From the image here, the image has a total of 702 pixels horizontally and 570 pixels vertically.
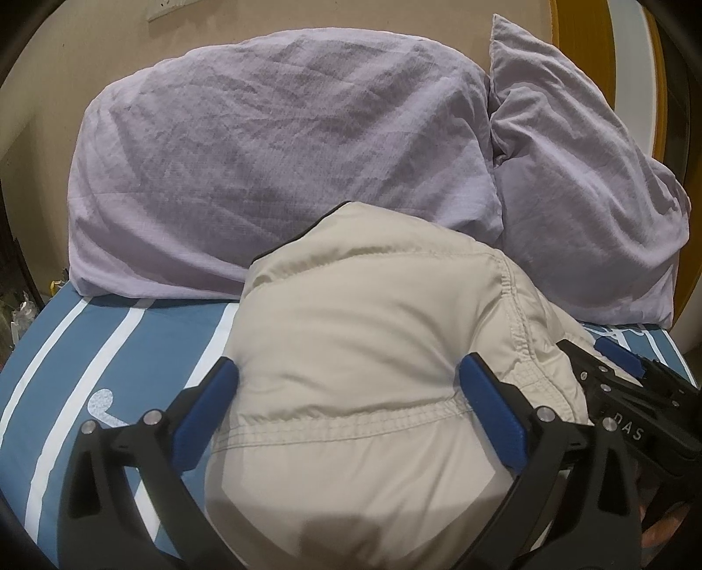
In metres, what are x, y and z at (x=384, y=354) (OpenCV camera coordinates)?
(0.013, 0.026, 0.102)

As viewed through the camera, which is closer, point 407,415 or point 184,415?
point 184,415

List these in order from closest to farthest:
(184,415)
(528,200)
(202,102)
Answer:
(184,415) → (202,102) → (528,200)

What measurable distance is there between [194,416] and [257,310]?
6.1 cm

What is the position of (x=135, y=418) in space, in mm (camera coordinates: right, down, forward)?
(-173, 106, 148)

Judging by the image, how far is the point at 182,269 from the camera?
24.3 cm

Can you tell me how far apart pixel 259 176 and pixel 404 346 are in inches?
7.48

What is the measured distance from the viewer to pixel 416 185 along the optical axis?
234mm

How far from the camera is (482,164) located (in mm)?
235

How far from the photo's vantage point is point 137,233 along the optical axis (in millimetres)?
219

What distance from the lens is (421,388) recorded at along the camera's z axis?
0.332 feet

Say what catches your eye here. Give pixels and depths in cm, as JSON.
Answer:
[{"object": "beige quilted jacket", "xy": [351, 394], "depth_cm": 9.4}]

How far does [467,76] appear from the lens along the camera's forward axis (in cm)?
20.4

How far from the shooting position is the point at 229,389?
9.7 centimetres

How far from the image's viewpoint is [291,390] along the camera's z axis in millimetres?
96

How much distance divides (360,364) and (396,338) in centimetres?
1.8

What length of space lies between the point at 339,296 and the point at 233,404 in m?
0.07

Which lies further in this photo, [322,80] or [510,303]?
[322,80]
